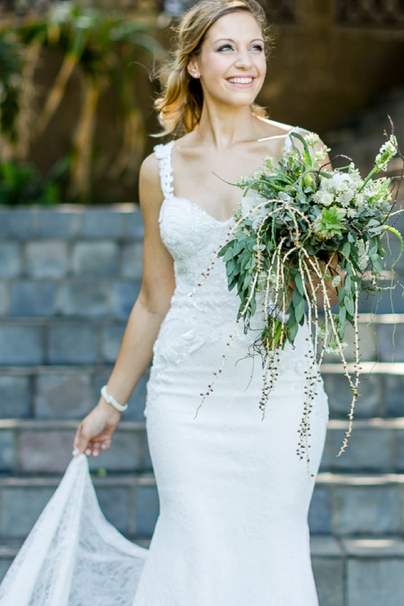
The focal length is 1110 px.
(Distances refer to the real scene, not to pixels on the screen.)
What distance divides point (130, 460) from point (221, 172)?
1844mm

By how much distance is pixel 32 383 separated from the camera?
4.77 metres

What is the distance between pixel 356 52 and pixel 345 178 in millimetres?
10630

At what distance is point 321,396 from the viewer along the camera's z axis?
114 inches

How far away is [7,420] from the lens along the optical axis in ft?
15.5

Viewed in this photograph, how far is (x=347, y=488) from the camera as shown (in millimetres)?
4130

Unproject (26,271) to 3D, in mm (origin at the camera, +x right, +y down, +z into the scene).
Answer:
(-893, -161, 5652)

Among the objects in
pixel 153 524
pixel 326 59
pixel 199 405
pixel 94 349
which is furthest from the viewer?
pixel 326 59

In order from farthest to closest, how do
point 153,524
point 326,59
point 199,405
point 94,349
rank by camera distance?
point 326,59 > point 94,349 > point 153,524 > point 199,405

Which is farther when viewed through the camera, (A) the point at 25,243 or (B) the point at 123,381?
(A) the point at 25,243

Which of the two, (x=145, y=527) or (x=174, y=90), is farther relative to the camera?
(x=145, y=527)

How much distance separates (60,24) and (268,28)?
223 inches

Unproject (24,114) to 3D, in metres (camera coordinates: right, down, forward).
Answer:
(-1.36, -1.45, 8.58)

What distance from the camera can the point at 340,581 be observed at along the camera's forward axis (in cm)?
382

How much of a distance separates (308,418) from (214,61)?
94 centimetres

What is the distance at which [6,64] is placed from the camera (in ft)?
26.1

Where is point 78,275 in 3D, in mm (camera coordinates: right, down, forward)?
(-629, -137, 5645)

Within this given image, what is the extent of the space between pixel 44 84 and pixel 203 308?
9.15m

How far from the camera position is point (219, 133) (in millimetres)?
2940

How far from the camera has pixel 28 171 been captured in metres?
8.46

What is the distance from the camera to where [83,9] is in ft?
36.7

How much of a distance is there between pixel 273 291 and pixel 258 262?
0.14 metres

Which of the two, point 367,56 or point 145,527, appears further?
point 367,56
